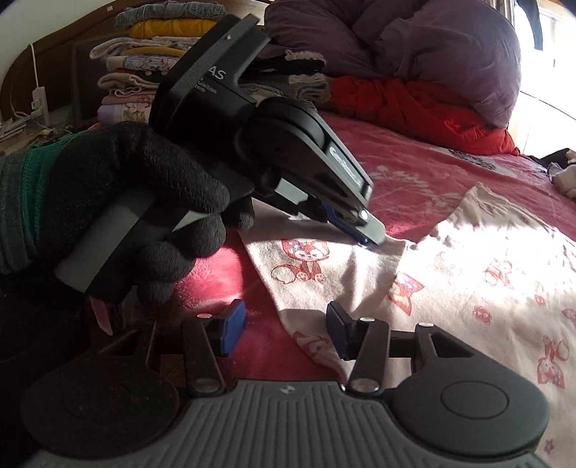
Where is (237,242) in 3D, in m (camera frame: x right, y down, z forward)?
(-0.040, 0.007, 0.210)

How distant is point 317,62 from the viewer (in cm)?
48.4

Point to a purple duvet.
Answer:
(434, 45)

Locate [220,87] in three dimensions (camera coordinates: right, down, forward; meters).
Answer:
(-0.037, -0.082, 0.132)

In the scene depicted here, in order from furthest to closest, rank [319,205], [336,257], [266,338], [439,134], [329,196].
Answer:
[439,134]
[319,205]
[336,257]
[329,196]
[266,338]

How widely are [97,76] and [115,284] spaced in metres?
0.894

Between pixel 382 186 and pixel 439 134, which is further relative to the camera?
pixel 439 134

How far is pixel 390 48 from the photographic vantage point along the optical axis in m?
0.564

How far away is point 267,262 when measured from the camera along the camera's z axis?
193 mm

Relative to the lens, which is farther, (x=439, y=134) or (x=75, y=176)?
(x=439, y=134)

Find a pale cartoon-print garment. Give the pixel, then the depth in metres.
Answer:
(471,274), 0.185 metres

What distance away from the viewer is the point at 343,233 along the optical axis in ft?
0.722

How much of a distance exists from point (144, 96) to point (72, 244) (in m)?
0.462

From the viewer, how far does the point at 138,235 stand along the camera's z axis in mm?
119

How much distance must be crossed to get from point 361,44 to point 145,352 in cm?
89.9

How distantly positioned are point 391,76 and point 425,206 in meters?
0.567

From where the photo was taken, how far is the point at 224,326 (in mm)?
97

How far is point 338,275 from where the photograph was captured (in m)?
0.185

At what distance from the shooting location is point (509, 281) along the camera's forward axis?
17.5cm
